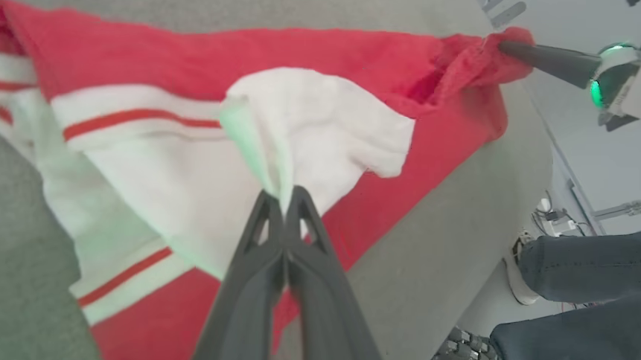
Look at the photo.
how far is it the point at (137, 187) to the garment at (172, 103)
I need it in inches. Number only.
1.8
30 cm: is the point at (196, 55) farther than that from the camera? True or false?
False
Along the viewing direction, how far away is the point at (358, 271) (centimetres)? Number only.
23.0
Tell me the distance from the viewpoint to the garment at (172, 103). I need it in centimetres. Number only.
16.1
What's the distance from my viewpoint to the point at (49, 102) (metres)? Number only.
0.131
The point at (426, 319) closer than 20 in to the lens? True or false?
True
